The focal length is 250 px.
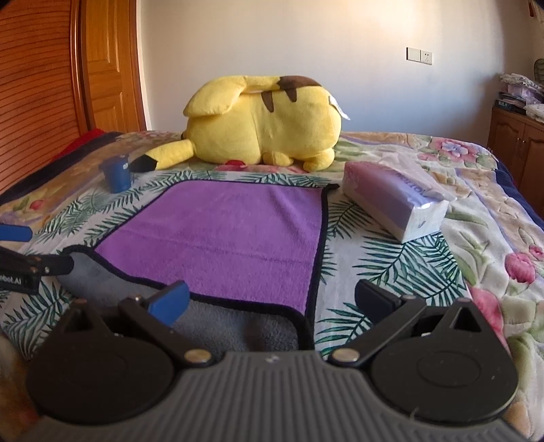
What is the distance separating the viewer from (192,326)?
0.606ft

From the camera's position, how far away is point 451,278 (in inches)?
9.26

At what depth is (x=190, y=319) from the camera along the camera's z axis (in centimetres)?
19.2

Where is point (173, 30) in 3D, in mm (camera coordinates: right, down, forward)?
(-710, -1369, 1286)

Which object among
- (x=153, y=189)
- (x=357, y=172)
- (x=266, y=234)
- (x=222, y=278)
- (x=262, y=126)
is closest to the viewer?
(x=222, y=278)

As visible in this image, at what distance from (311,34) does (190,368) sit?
5.403 ft

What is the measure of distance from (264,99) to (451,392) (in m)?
0.615

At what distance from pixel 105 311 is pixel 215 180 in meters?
0.412

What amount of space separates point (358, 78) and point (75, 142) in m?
1.491

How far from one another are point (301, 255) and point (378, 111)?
4.709 ft

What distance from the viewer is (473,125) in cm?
117.6

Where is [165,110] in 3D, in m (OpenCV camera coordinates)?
(-0.830, -0.862, 1.665)

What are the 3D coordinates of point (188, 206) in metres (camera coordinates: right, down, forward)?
(-0.132, -0.027, 0.379)

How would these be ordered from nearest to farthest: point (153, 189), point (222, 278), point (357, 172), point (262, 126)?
point (222, 278), point (357, 172), point (153, 189), point (262, 126)

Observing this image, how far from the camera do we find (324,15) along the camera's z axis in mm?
1096

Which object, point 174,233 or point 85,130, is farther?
point 85,130

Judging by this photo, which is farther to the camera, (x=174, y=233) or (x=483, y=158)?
(x=483, y=158)

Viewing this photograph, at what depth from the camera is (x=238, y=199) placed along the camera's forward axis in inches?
15.49

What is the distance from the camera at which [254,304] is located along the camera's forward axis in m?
0.205

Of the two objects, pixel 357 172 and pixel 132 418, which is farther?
pixel 357 172

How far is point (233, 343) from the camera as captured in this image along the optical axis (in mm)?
171

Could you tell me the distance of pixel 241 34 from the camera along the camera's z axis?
4.134 feet

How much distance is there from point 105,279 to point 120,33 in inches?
75.94
